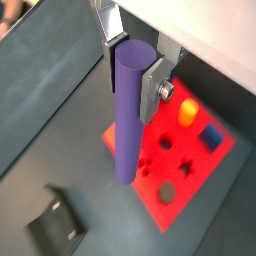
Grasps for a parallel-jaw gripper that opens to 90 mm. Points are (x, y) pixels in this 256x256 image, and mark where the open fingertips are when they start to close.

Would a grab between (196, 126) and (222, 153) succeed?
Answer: Yes

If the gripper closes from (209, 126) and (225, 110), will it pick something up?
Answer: No

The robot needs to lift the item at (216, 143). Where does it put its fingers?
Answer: [[196, 125], [224, 153]]

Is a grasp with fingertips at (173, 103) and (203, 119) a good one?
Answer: Yes

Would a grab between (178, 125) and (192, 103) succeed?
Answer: Yes

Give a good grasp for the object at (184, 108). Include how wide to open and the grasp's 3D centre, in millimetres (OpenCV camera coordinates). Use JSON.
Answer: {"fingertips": [[180, 105], [193, 126]], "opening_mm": 51, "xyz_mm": [150, -23, 380]}

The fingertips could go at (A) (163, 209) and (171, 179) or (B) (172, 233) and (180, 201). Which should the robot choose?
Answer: A

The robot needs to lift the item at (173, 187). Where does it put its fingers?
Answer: [[157, 181], [175, 206]]

